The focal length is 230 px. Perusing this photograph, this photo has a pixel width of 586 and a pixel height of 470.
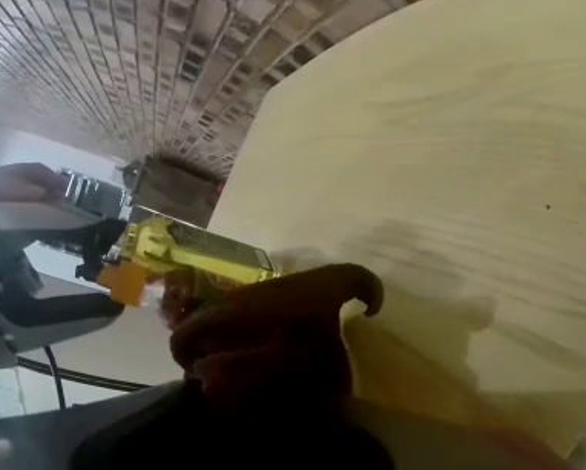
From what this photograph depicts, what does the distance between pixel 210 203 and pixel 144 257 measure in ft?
6.124

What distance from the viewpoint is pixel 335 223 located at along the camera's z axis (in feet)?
0.703

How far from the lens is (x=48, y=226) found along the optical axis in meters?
0.090

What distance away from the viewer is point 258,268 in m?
0.222

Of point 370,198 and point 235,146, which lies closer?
point 370,198

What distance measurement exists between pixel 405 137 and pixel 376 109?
0.058m

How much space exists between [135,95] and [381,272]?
3.497ft

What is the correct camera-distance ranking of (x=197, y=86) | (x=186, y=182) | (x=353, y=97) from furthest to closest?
(x=186, y=182)
(x=197, y=86)
(x=353, y=97)

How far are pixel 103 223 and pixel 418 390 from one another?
217 millimetres

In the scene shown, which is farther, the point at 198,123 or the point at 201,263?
the point at 198,123

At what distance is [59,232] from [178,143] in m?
1.458

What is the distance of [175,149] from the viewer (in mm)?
1478

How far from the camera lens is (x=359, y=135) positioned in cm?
23.0

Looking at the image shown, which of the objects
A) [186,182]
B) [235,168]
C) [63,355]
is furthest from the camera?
[186,182]

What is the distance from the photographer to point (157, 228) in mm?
172

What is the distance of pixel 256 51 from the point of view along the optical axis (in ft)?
1.373

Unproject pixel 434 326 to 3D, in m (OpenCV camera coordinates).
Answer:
(0.082, 0.048, 0.120)

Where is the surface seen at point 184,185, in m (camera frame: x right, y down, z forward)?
(-0.876, -0.437, 1.776)

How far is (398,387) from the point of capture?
0.118 meters

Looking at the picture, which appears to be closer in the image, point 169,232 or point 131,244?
point 131,244

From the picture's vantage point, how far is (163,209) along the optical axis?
1.684 meters

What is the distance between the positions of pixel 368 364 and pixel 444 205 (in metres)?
0.111

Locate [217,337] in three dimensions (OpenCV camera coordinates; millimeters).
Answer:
(-33, 46, 93)
